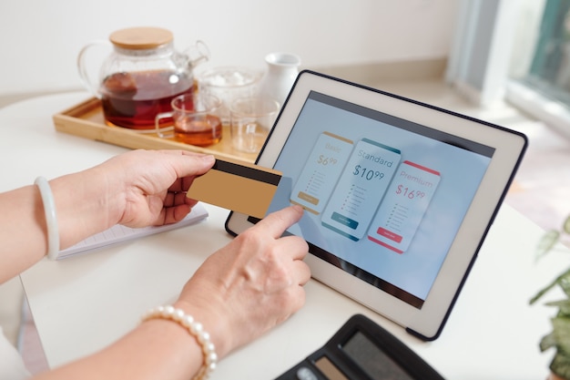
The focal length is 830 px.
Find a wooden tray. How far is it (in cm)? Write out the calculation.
Location: (127, 138)
Endpoints: (53, 118), (255, 158)
Size in pixels = √((255 − 53)² + (158 − 118)²) = 206 px
Physical size ≈ 26.7 cm
Distance = focal length × physical size / size in pixels = 830 × 26.7 / 206 = 107.6 cm
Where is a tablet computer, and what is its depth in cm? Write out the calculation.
Location: (387, 194)
Endpoints: (286, 104), (469, 265)
Size in pixels = √((469 − 286)² + (265 − 104)²) = 244 px
Physical size ≈ 23.0 cm
Distance = focal length × physical size / size in pixels = 830 × 23.0 / 244 = 78.2 cm
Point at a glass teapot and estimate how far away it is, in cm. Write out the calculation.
Location: (141, 76)
Endpoints: (96, 96), (206, 46)
Size in pixels = √((206 − 96)² + (96 − 46)²) = 121 px
Physical size ≈ 16.0 cm
Distance = focal length × physical size / size in pixels = 830 × 16.0 / 121 = 109.8 cm
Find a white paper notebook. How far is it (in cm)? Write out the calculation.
Location: (128, 234)
Endpoints: (59, 252), (207, 212)
Size in pixels = √((207 − 59)² + (252 − 212)²) = 153 px
Physical size ≈ 15.7 cm
Distance = focal length × physical size / size in pixels = 830 × 15.7 / 153 = 85.2 cm
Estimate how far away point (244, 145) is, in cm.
105.6
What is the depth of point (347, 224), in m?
0.801
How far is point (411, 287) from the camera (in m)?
0.754
